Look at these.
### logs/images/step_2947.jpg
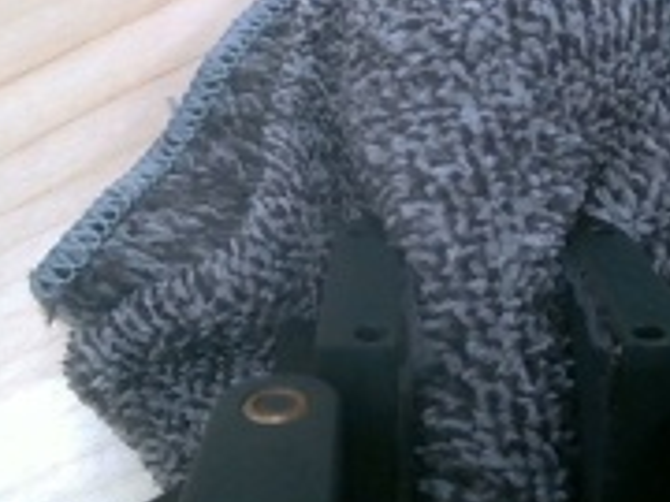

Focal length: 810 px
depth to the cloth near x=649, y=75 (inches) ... 3.5
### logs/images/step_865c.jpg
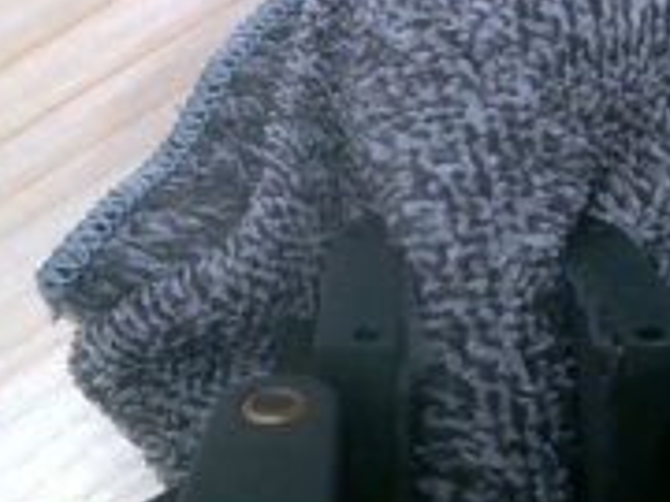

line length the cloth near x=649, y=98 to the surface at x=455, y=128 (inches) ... 0.9
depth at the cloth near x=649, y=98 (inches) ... 3.5
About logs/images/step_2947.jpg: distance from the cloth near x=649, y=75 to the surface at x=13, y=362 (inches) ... 3.9
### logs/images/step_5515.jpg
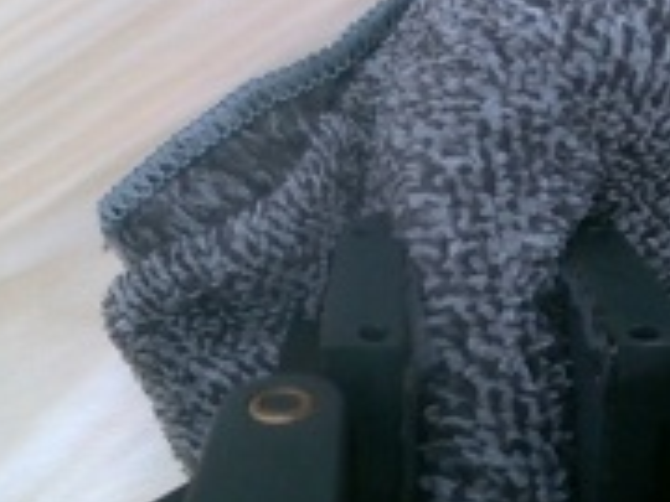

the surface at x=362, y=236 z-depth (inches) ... 3.2
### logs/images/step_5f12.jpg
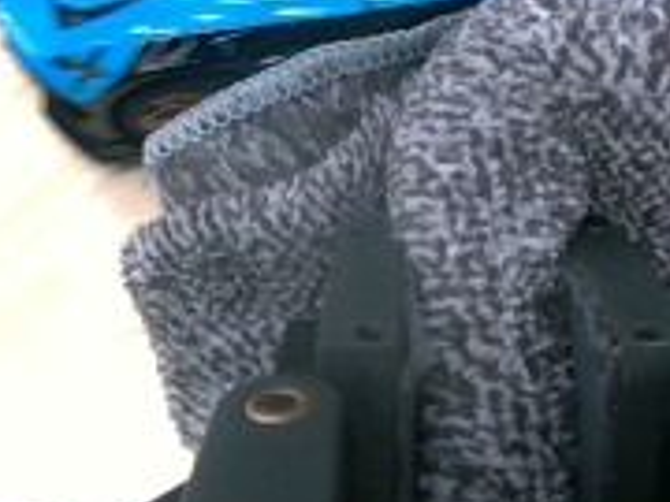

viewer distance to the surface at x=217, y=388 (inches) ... 3.8
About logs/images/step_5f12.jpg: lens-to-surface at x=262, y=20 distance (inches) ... 4.6
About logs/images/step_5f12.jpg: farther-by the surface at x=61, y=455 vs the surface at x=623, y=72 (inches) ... 2.3
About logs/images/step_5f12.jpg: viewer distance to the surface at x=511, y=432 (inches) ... 2.7
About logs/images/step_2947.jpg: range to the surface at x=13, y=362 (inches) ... 5.0
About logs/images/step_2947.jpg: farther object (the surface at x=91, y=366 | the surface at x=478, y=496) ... surface at x=91, y=366
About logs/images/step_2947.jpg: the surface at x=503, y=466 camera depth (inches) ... 3.1
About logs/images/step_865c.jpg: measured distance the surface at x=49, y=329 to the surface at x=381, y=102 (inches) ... 3.4
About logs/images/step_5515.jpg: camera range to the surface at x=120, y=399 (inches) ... 5.8
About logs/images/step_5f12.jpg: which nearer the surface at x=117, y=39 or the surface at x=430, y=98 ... surface at x=430, y=98
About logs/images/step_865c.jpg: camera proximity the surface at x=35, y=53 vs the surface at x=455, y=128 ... surface at x=455, y=128
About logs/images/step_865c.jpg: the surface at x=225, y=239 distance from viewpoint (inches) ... 3.9
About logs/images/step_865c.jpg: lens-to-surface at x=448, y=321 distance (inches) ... 3.2
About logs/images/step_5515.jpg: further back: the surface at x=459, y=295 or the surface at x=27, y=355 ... surface at x=27, y=355
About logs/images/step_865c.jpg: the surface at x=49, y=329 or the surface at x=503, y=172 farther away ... surface at x=49, y=329
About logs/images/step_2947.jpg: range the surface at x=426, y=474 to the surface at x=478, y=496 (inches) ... 0.2
